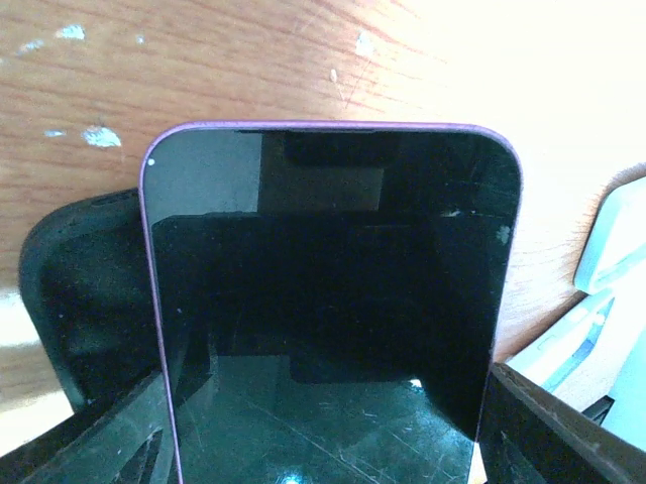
What is the distance between the camera and the spot at [236, 446]? Tell me briefly.
=> I'd say 8.8 centimetres.
Say whether the spot at [274, 101] is located less than 5 centimetres from the camera that shot this. Write 1 for yes and 0 for no.
=> 0
Depth to the spot at [364, 367], please. Tell me briefly.
=> Approximately 8.4 centimetres.
Compare the depth of the spot at [27, 83] and the spot at [616, 263]. Which is farther? Tell me briefly.
=> Farther: the spot at [616, 263]
What is the depth value of the spot at [67, 180]? Tell me briefly.
=> 7.6 centimetres.
What distance is the spot at [361, 132] from the camera at? Tell me briefly.
=> It's 7.0 centimetres away.
How far from the spot at [616, 263] is the spot at [274, 101]? Tell me briefly.
=> Roughly 30.5 centimetres in a straight line.
